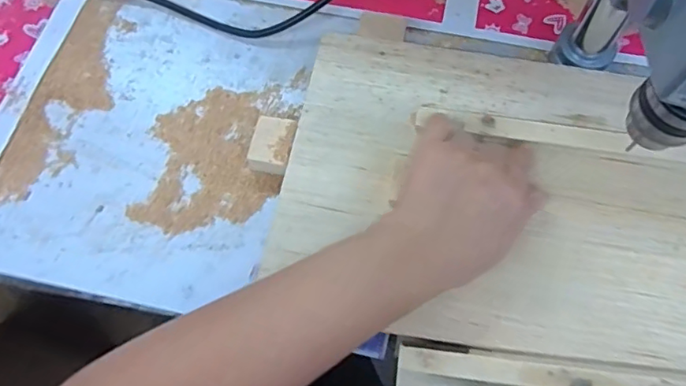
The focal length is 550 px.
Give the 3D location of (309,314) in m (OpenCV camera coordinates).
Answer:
(-0.016, 0.061, 0.298)

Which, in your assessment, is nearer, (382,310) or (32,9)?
(382,310)

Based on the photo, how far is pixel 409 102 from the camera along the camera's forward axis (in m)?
0.400

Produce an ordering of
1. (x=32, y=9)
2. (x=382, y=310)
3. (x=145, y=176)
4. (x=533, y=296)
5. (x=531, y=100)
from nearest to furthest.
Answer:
(x=382, y=310) < (x=533, y=296) < (x=531, y=100) < (x=145, y=176) < (x=32, y=9)

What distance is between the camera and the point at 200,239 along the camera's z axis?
1.362 ft

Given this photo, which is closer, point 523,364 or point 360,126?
point 523,364

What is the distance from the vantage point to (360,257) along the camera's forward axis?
30.8 centimetres

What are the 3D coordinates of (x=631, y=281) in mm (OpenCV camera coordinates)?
(188, 57, 349)

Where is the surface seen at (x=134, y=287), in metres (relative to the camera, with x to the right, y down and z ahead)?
(-0.142, 0.063, 0.414)

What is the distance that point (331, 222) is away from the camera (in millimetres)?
379

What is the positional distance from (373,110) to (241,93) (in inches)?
4.49

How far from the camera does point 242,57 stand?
0.457 metres

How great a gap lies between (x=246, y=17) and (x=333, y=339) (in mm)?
293

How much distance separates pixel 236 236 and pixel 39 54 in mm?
230

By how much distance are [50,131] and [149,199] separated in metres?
0.100

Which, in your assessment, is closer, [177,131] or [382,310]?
[382,310]

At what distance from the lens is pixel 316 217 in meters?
0.381

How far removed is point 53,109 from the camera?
452mm

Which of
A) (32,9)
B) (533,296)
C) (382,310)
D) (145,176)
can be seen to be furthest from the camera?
(32,9)

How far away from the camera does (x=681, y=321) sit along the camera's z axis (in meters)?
0.338

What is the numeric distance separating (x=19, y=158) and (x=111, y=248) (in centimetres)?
10.6

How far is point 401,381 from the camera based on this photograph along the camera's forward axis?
1.132ft
